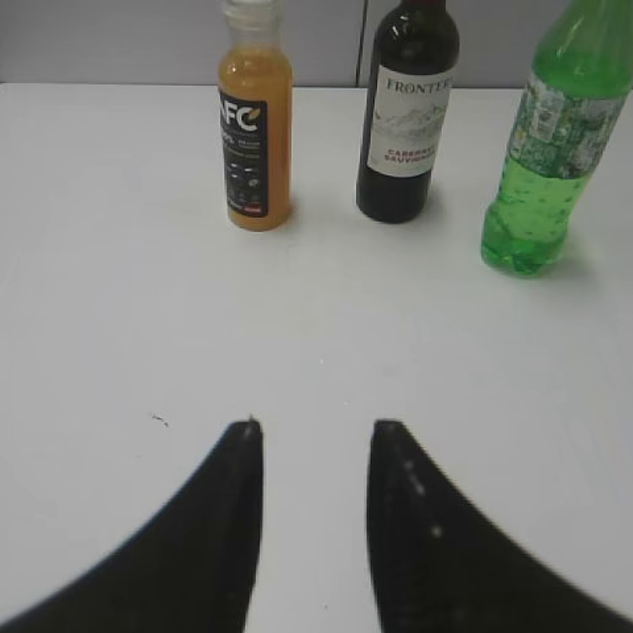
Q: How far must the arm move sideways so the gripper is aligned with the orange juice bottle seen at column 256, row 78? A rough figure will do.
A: 4 cm left
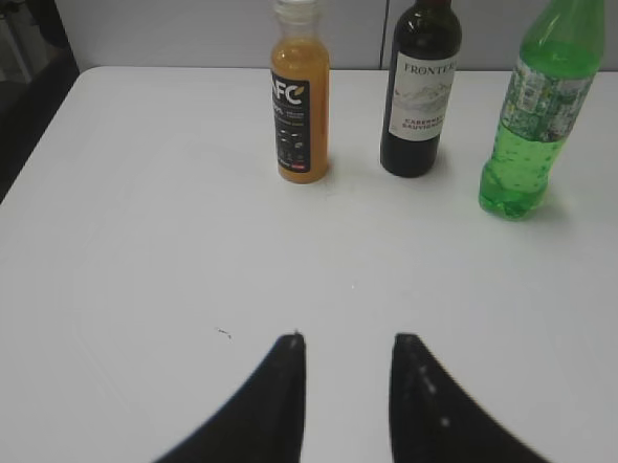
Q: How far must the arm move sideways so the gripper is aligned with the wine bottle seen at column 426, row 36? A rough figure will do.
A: 7 cm right
